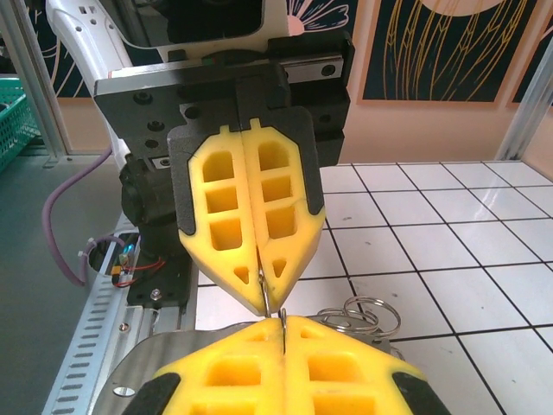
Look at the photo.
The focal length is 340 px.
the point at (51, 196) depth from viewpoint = 335 millimeters.
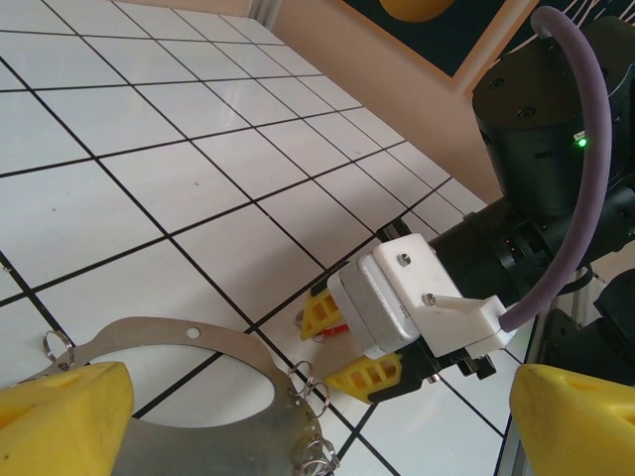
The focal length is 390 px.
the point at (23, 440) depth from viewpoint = 62 millimeters.
